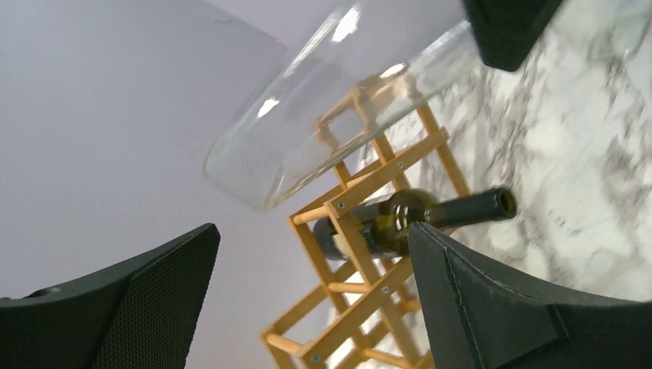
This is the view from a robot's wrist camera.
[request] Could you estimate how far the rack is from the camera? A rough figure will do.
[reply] 369 mm
